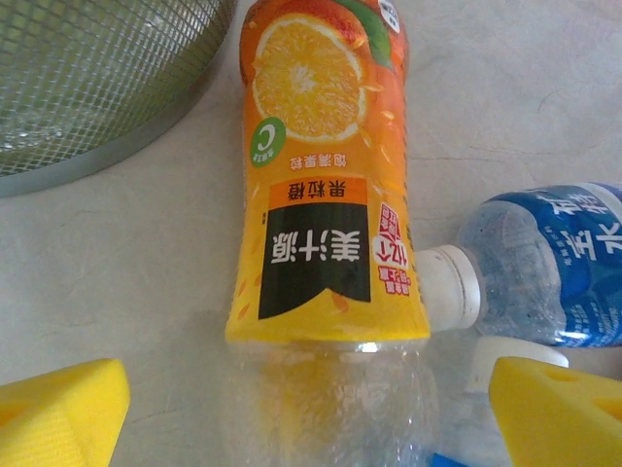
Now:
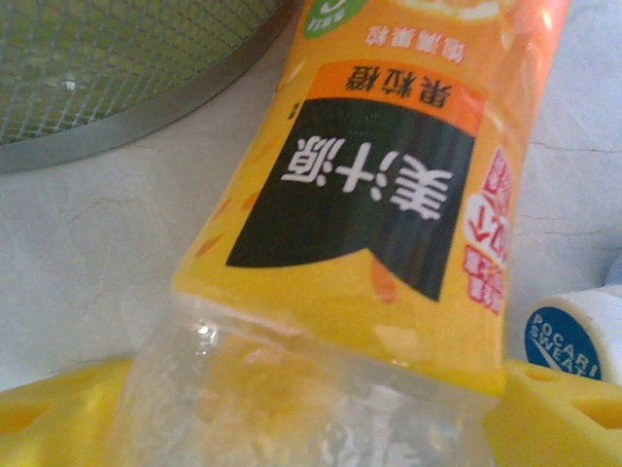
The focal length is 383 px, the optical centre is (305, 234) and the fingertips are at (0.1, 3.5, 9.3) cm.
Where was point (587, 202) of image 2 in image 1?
[444, 196]
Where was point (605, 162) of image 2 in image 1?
[456, 167]
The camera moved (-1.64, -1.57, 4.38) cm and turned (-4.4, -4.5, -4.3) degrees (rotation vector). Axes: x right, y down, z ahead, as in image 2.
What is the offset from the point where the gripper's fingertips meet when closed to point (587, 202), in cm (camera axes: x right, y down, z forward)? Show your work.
In image 1: (444, 196)
Lens distortion: small
Without the rotation = (444, 196) rotated by (4.4, 4.5, 4.3) degrees = (484, 176)
Disparity in x = 484 − 587 = -103 px
Pixels from centre = 484 − 305 = 179 px
Depth = (focal length × move right − pixels from centre × move ahead) / disparity = (383 × (-1.64) − 179 × 4.38) / (-103) = (-628.12 − 784.02) / (-103) = -1412.14 / (-103) = 13.7 cm
Right of the camera = (x − centre x) × depth / focal length = (587 − 305) × 13.7 / 383 = 10.1 cm
Down from the camera = (y − centre y) × depth / focal length = (202 − 234) × 13.7 / 383 = -1.1 cm
From the fingertips = (right, down, depth) − fingertips = (10.1, -1.1, 13.7) − (0.1, 3.5, 9.3) = (10.0, -4.6, 4.4) cm
Between the fingers? no
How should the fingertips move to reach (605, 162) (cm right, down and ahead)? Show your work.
In image 1: (456, 167)
Lens distortion: small
Without the rotation = (456, 167) rotated by (4.4, 4.5, 4.3) degrees = (501, 147)
Disparity in x = 501 − 605 = -104 px
Pixels from centre = 501 − 305 = 196 px
Depth = (focal length × move right − pixels from centre × move ahead) / disparity = (383 × (-1.64) − 196 × 4.38) / (-104) = (-628.12 − 858.48) / (-104) = -1486.6 / (-104) = 14.3 cm
Right of the camera ≈ 11.4 cm
Down from the camera ≈ -2.7 cm
From the fingertips = (right, down, depth) − fingertips = (11.4, -2.7, 14.3) − (0.1, 3.5, 9.3) = (11.3, -6.2, 5.0) cm
Between the fingers? no
